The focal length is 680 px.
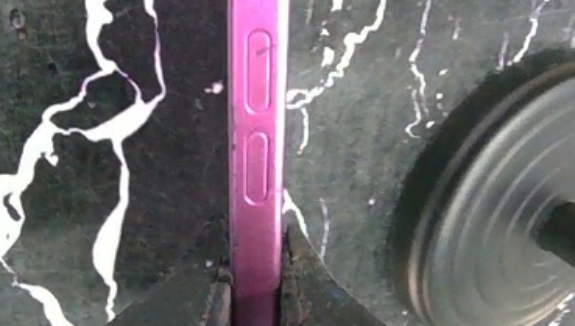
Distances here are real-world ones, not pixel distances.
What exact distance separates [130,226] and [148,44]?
4.7 centimetres

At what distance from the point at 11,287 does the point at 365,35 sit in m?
0.11

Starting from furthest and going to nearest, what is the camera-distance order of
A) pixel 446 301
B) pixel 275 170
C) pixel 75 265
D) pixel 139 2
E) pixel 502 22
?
1. pixel 446 301
2. pixel 502 22
3. pixel 75 265
4. pixel 139 2
5. pixel 275 170

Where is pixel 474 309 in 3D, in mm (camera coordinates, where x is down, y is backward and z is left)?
(52, -243, -67)

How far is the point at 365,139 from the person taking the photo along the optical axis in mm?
196

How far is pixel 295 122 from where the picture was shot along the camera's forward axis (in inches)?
7.07

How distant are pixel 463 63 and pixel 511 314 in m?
0.11

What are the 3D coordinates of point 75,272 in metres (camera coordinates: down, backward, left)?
(0.027, -0.164, 0.052)

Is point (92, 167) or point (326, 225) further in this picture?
point (326, 225)

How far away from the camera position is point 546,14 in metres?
0.21

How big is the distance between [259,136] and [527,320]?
0.21 metres

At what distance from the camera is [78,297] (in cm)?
16.8

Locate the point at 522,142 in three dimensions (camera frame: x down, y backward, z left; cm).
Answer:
(-0.6, -21.0, -7.3)

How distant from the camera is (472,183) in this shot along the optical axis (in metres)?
0.21

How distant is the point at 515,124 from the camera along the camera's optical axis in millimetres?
206

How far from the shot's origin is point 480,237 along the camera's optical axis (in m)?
0.22

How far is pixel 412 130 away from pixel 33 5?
116 mm

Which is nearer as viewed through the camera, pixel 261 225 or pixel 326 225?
pixel 261 225

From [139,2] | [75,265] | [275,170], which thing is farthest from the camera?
[75,265]

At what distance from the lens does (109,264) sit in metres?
0.17

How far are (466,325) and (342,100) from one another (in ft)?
0.36

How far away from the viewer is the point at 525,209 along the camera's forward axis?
0.22 metres

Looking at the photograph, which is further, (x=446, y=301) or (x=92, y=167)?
(x=446, y=301)
